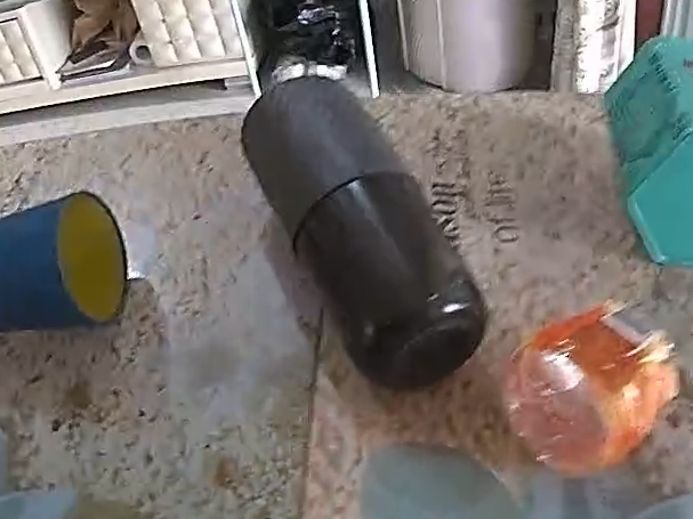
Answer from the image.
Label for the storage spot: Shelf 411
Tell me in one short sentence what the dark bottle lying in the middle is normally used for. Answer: It is normally used for holding drinks.
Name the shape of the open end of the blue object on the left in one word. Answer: Round
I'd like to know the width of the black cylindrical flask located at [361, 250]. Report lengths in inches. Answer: 2.8 in.
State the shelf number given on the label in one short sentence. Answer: The shelf number is 411.
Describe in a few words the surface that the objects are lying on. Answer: A speckled, stone-look countertop
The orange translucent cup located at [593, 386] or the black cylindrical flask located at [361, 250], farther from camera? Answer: The black cylindrical flask.
